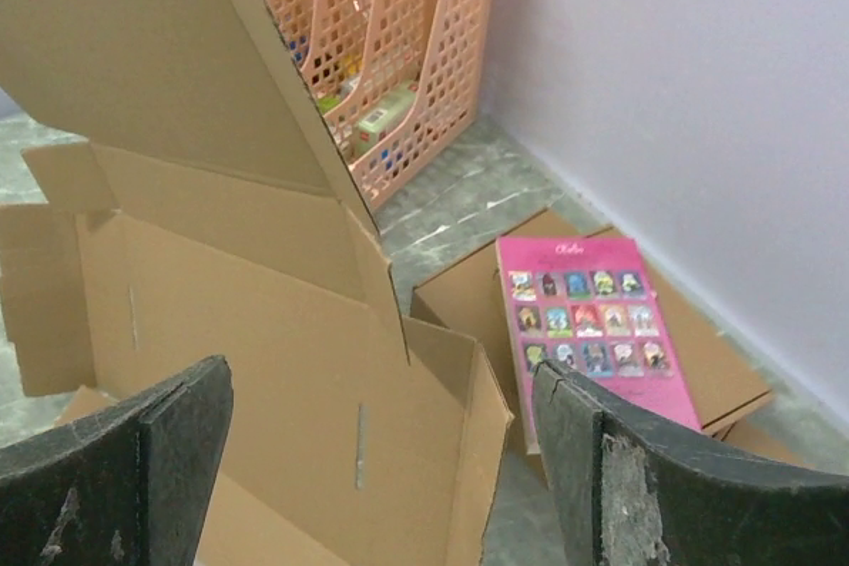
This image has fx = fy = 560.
**Suppose the pink booklet moved straight down the image without any sideways drift. Would it end up in the right half of the frame?**
yes

**Would the part of the box located at x=204, y=225 survive a crop that discards the right half of the image?**
yes

**Suppose you trimmed away the right half of the picture. Would most of the pink booklet remain?**
no

